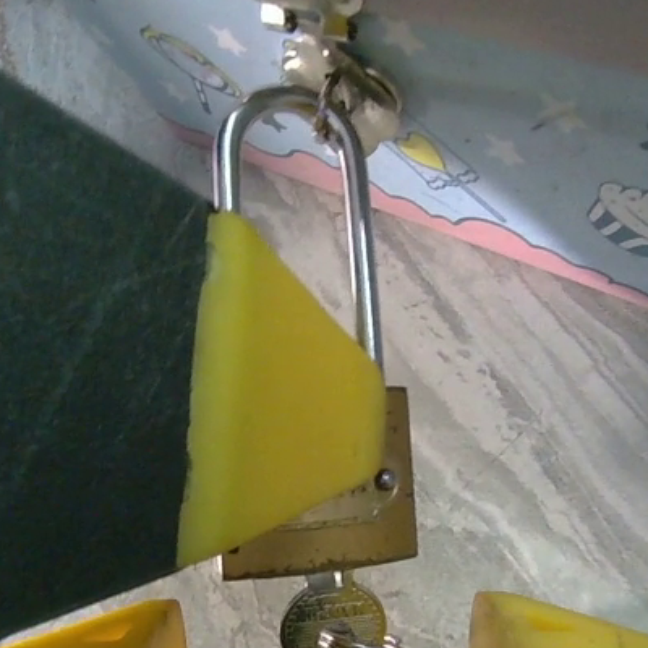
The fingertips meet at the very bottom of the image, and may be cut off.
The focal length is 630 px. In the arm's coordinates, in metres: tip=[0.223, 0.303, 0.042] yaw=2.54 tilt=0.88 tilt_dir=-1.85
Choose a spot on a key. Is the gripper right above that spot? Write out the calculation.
Key: at (331, 627)
Going straight down, the gripper lands at: (328, 627)
Gap right in the picture ≈ 0.000 m
Gap up in the picture ≈ 0.000 m
Picture right, in the arm's axes = (cos(yaw), sin(yaw)) = (cos(2.54), sin(2.54)) = (-0.824, 0.566)
Picture up, in the arm's axes = (-sin(yaw), cos(yaw)) = (-0.566, -0.824)
Move = gap right × picture right + gap up × picture up = 0.000 × (-0.824, 0.566) + 0.000 × (-0.566, -0.824) = (0.000, 0.000) m
Target = tip + move = (0.223, 0.303) + (0.000, 0.000) = (0.223, 0.303) m
Distance to move = √(0.000² + 0.000²) = 0.000 m
Lined up (within 0.02 m)? 0.000 < 0.02, so yes
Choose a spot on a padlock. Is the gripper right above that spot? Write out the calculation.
Padlock: at (394, 485)
Going straight down, the gripper lands at: (328, 627)
Gap right in the picture ≈ 0.012 m
Gap up in the picture ≈ 0.019 m
Picture right, in the arm's axes = (cos(yaw), sin(yaw)) = (cos(2.54), sin(2.54)) = (-0.824, 0.566)
Picture up, in the arm's axes = (-sin(yaw), cos(yaw)) = (-0.566, -0.824)
Move = gap right × picture right + gap up × picture up = 0.012 × (-0.824, 0.566) + 0.019 × (-0.566, -0.824) = (-0.021, -0.009) m
Target = tip + move = (0.223, 0.303) + (-0.021, -0.009) = (0.202, 0.294) m
Distance to move = √((-0.021)² + (-0.009)²) = 0.023 m
Lined up (within 0.02 m)? 0.023 ≥ 0.02, so no
